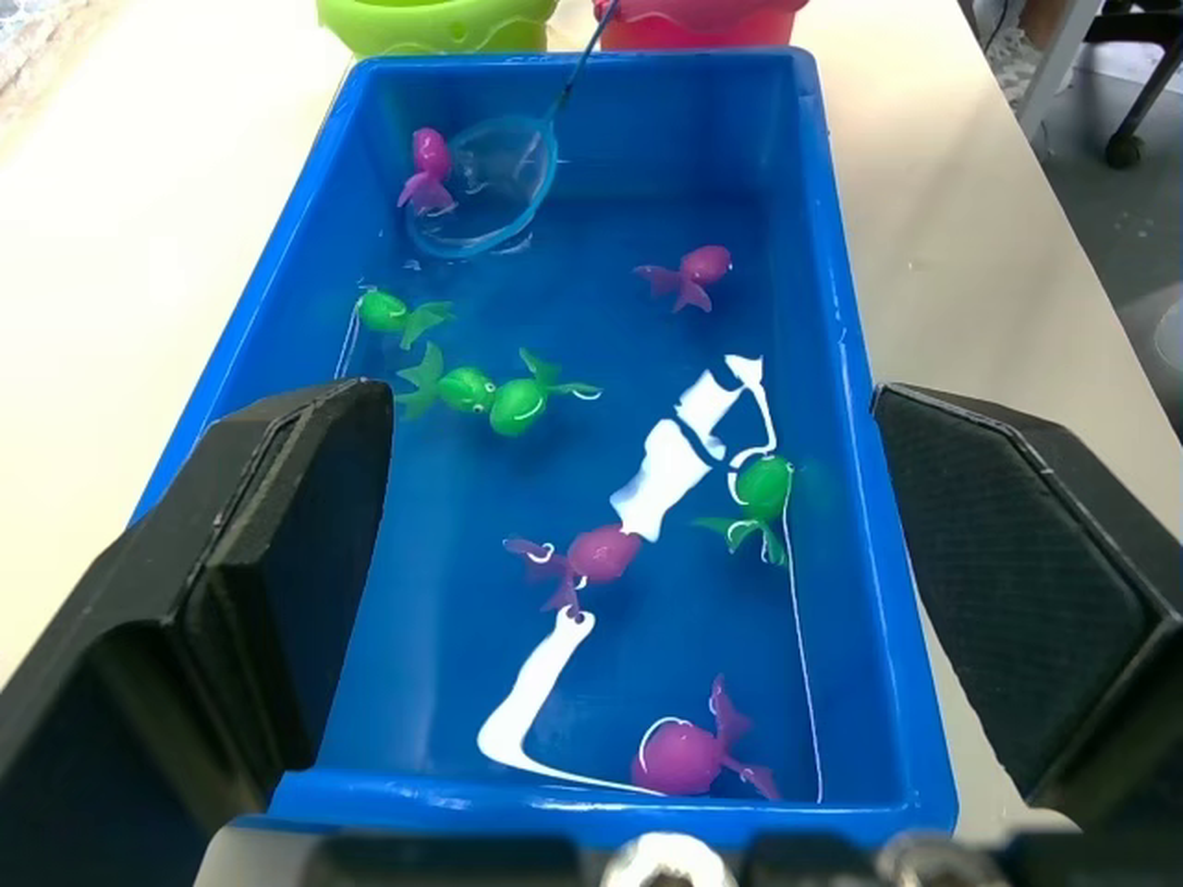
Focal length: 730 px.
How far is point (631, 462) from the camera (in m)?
0.25
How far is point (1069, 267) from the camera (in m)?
0.32
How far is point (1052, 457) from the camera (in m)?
0.07
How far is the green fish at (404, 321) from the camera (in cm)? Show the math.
Real span: about 2.9 cm
Edges: (357, 313), (434, 326)
Apparent span = sqrt((434 - 357)^2 + (326 - 313)^2) = 78 px
Distance = focal length * real span / apparent span = 730 * 2.9 / 78 = 27.1 cm
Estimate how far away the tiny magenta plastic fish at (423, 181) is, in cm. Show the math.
Real span: about 3.3 cm
Edges: (420, 130), (426, 211)
Apparent span = sqrt((426 - 420)^2 + (211 - 130)^2) = 81 px
Distance = focal length * real span / apparent span = 730 * 3.3 / 81 = 29.7 cm
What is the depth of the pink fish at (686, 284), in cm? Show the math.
Real span: about 3.0 cm
Edges: (653, 295), (725, 273)
Apparent span = sqrt((725 - 653)^2 + (295 - 273)^2) = 75 px
Distance = focal length * real span / apparent span = 730 * 3.0 / 75 = 29.2 cm
